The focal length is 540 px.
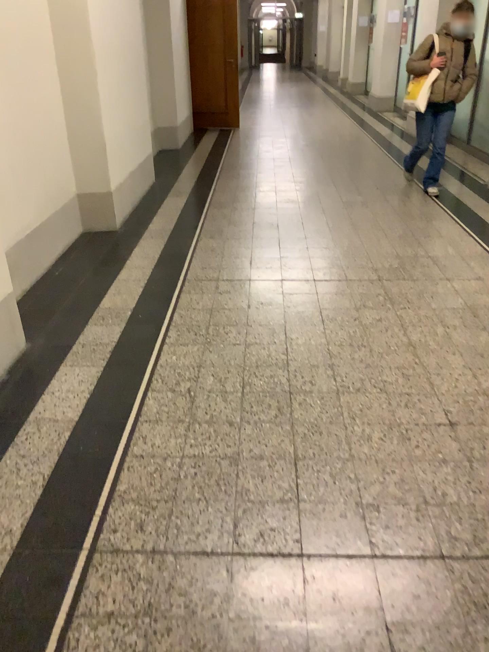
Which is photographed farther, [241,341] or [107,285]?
[107,285]

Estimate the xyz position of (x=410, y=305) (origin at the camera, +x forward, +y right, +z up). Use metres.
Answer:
(3.02, 0.93, 0.07)

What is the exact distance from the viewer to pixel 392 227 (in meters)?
4.26

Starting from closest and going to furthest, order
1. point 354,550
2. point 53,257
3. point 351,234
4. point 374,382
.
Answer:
point 354,550
point 374,382
point 53,257
point 351,234

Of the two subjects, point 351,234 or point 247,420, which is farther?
point 351,234

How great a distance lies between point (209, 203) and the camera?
15.6ft

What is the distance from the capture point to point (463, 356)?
8.31 ft

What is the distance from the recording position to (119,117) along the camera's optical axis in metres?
4.57

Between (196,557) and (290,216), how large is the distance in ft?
11.0

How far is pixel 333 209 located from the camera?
4.66m

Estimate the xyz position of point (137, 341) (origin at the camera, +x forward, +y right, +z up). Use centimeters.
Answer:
(267, -52, -11)

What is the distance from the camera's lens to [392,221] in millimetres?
4371

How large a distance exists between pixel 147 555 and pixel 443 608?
2.67 ft

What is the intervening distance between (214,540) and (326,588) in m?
0.35

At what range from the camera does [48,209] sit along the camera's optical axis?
3510 mm

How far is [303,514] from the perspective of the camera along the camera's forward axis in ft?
5.55

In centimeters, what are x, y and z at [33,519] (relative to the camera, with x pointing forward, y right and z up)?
(168, -65, -62)

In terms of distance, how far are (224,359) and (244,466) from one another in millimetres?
713

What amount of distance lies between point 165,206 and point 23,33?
1867mm

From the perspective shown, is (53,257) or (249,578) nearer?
(249,578)

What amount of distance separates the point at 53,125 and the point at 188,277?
1.40m

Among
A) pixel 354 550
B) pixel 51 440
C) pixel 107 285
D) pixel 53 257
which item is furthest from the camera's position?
pixel 53 257

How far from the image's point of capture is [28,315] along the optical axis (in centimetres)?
290
